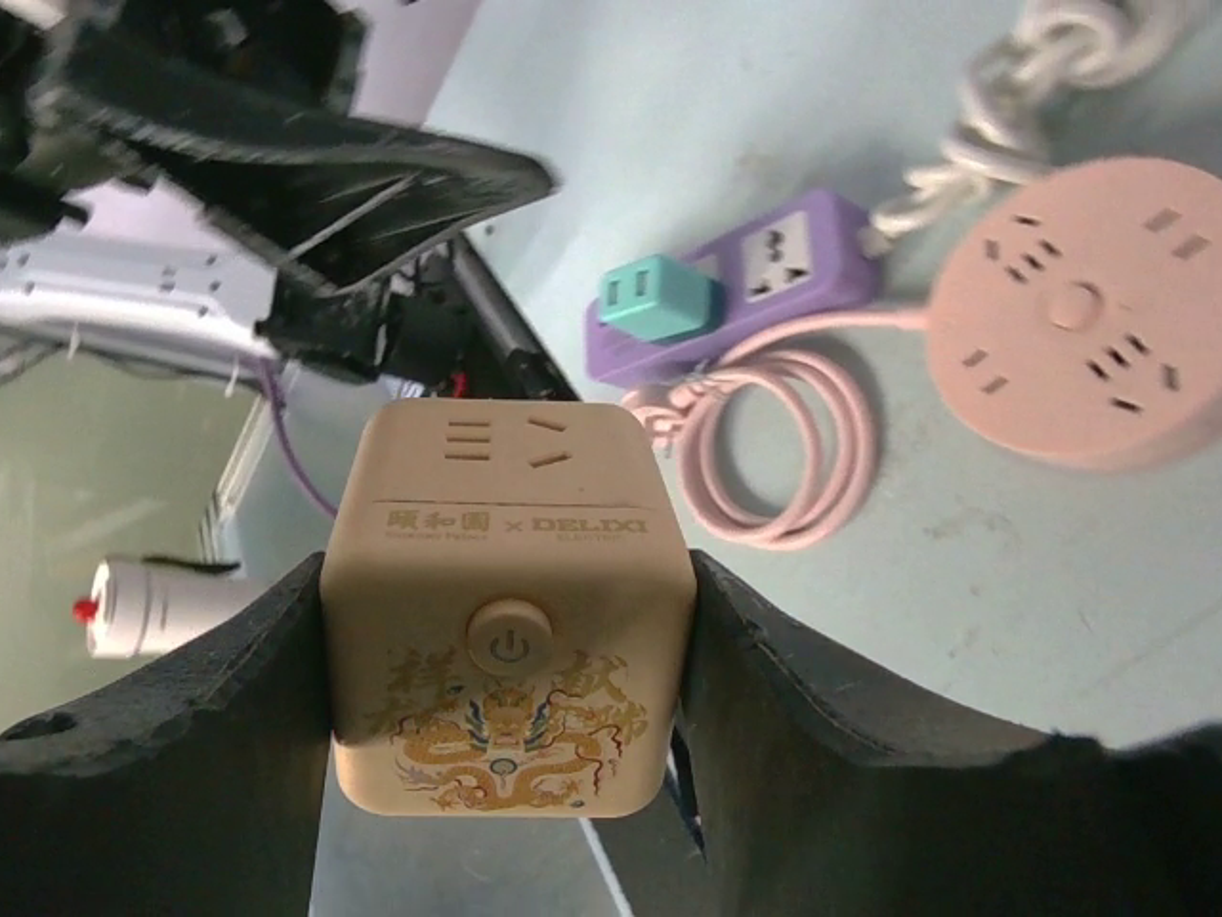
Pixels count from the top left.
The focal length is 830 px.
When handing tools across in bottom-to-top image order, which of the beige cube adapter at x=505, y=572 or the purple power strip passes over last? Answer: the purple power strip
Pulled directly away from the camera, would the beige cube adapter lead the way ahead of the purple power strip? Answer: no
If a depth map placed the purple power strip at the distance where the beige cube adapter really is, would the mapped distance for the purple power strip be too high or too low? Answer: too low
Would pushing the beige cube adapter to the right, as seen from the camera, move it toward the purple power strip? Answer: yes
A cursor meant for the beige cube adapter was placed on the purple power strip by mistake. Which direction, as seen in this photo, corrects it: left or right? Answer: left
